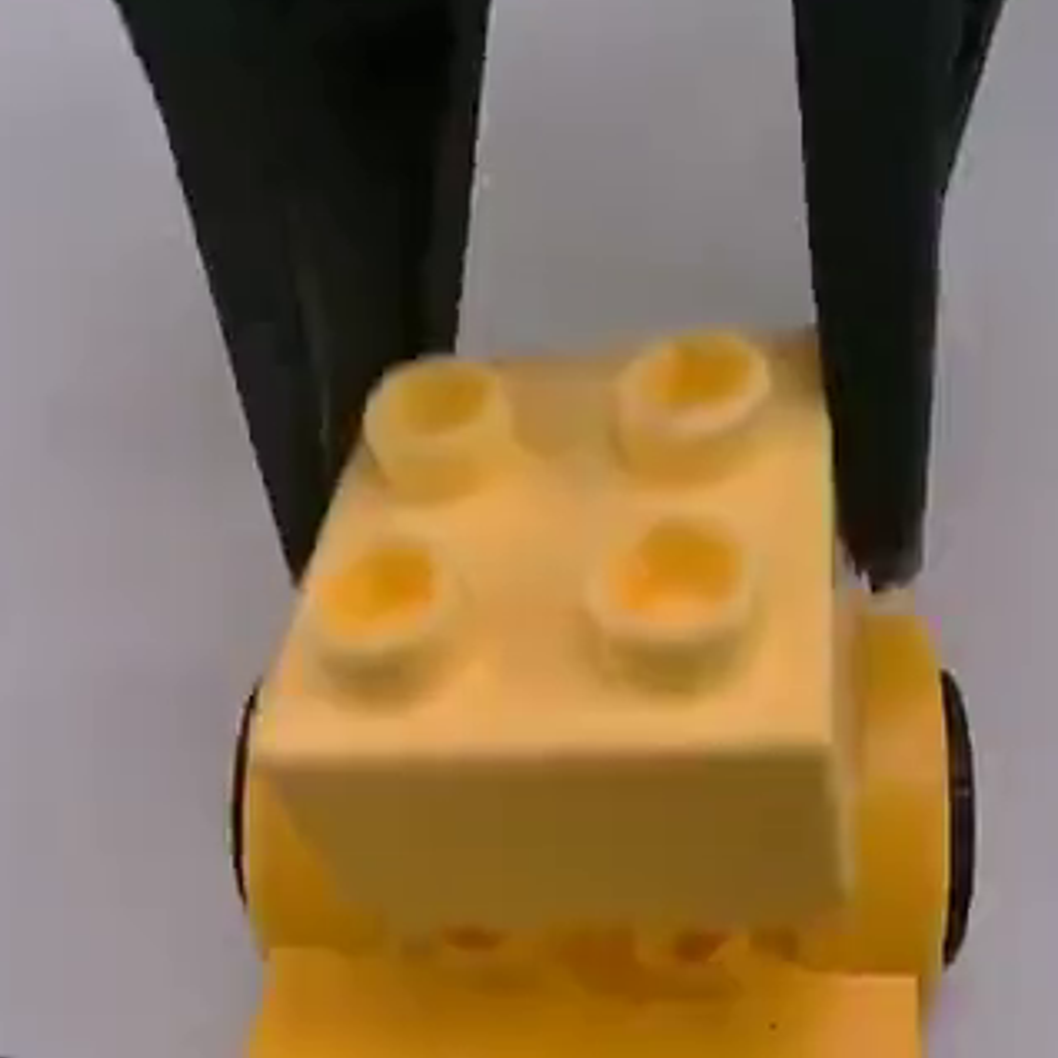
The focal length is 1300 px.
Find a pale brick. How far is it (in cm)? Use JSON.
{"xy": [560, 833], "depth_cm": 8.3}
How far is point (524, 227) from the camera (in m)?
0.20
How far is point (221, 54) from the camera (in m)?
0.08
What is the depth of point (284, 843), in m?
0.10
